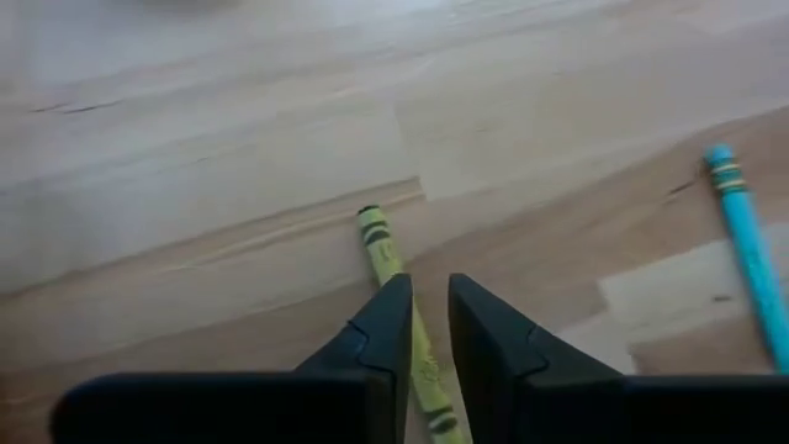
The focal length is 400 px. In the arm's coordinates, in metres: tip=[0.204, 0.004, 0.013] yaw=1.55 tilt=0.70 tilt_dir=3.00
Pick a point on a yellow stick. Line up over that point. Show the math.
Yellow stick: pixel (376, 236)
Where the gripper would land: (414, 313)
Gap right in the picture ≈ -0.015 m
Gap up in the picture ≈ 0.029 m
Picture right, in the arm's axes = (cos(yaw), sin(yaw)) = (cos(1.55), sin(1.55)) = (0.021, 1.000)
Picture up, in the arm's axes = (-sin(yaw), cos(yaw)) = (-1.000, 0.021)
Move = gap right × picture right + gap up × picture up = -0.015 × (0.021, 1.000) + 0.029 × (-1.000, 0.021) = (-0.029, -0.014) m
Target = tip + move = (0.204, 0.004) + (-0.029, -0.014) = (0.175, -0.010) m
Length of the move = √((-0.029)² + (-0.014)²) = 0.032 m
Lined up before moving (within 0.02 m)? 0.032 ≥ 0.02, so no
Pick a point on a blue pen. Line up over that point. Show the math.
Blue pen: pixel (757, 267)
Where the gripper would land: (414, 313)
Gap right in the picture ≈ 0.135 m
Gap up in the picture ≈ 0.019 m
Picture right, in the arm's axes = (cos(yaw), sin(yaw)) = (cos(1.55), sin(1.55)) = (0.021, 1.000)
Picture up, in the arm's axes = (-sin(yaw), cos(yaw)) = (-1.000, 0.021)
Move = gap right × picture right + gap up × picture up = 0.135 × (0.021, 1.000) + 0.019 × (-1.000, 0.021) = (-0.016, 0.135) m
Target = tip + move = (0.204, 0.004) + (-0.016, 0.135) = (0.188, 0.139) m
Length of the move = √((-0.016)² + 0.135²) = 0.136 m
Lined up before moving (within 0.02 m)? 0.136 ≥ 0.02, so no
